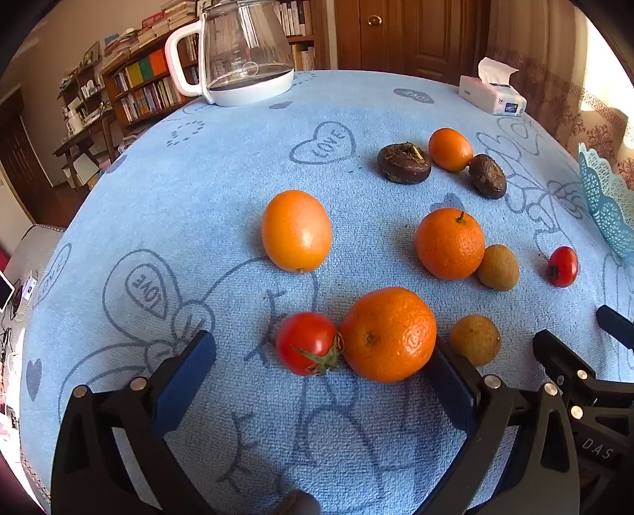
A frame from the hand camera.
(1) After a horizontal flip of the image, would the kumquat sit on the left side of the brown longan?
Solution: No
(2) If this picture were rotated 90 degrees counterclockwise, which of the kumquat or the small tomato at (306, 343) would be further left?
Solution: The kumquat
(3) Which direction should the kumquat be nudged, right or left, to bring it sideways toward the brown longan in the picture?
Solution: Right
